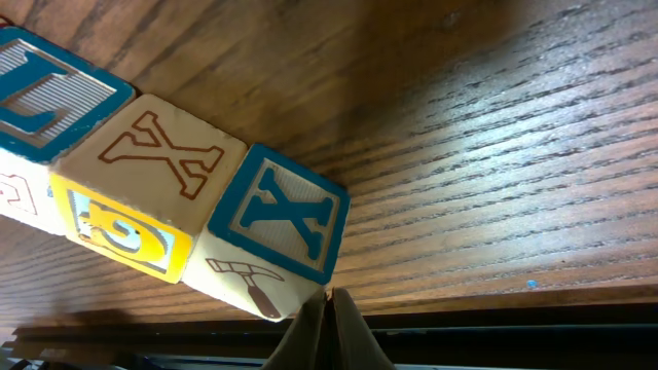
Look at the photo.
The estimated depth of the spot at 165,57 from the camera is 7.5 centimeters.
The estimated depth of the spot at 326,62 from the camera is 6.8 centimeters.
The estimated depth of the spot at 71,61 from the camera is 7.9 centimeters.
